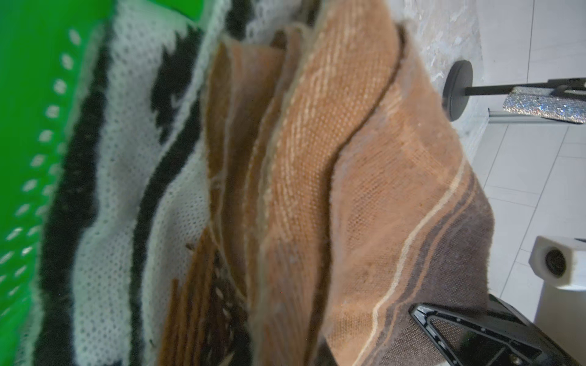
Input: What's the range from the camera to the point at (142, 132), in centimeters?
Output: Its depth is about 7.8 centimeters.
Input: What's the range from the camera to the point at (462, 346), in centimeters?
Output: Its depth is about 17.2 centimeters.
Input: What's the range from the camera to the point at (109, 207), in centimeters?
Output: Its depth is about 8.0 centimeters.
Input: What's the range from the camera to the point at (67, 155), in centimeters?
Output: Its depth is about 6.7 centimeters.
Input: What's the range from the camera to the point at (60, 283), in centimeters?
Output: Its depth is about 7.7 centimeters.
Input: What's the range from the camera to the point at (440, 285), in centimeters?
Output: Its depth is about 17.1 centimeters.
